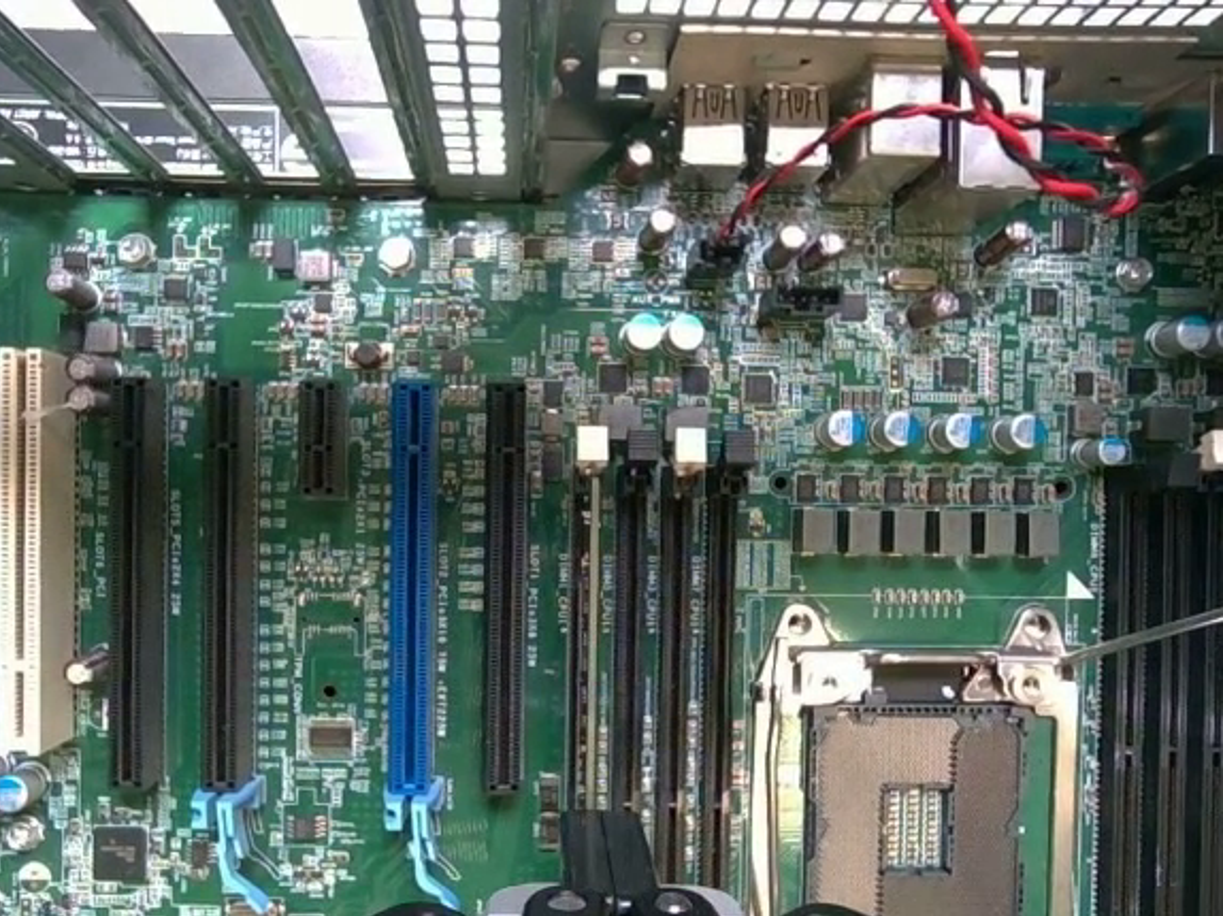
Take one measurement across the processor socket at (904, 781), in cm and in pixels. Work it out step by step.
Real size ≈ 7.7 cm
Opposite edges: (750, 778), (1073, 785)
Size in pixels = √((1073 - 750)² + (785 - 778)²) = 323 px
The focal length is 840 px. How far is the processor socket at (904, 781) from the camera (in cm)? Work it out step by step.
Distance from the camera = focal length × real size / size in pixels = 840 × 7.7 / 323 = 20.0 cm
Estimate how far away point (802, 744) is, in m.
0.194
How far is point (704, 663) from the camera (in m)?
0.192
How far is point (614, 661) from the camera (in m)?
0.192
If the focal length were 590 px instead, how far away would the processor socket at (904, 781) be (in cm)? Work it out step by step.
Distance from the camera = focal length × real size / size in pixels = 590 × 7.7 / 323 = 14.1 cm
